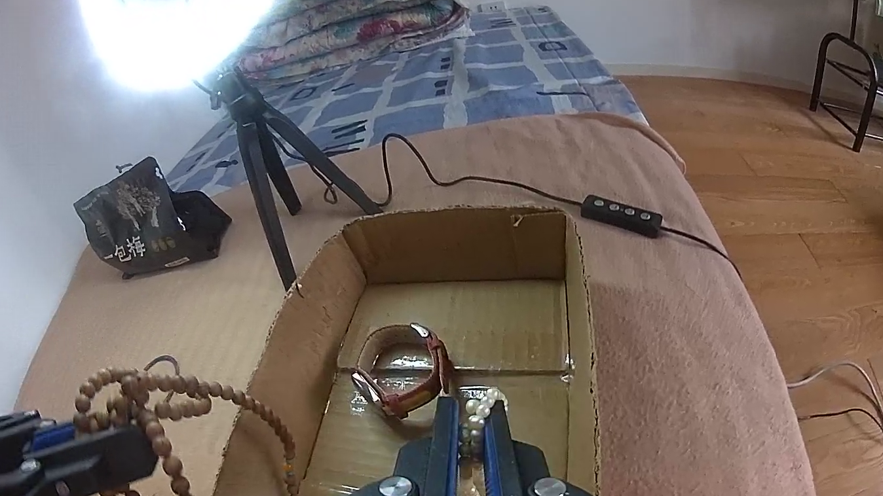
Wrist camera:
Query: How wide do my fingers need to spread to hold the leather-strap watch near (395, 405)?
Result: around 5.7 cm
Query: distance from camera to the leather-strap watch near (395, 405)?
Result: around 21.7 cm
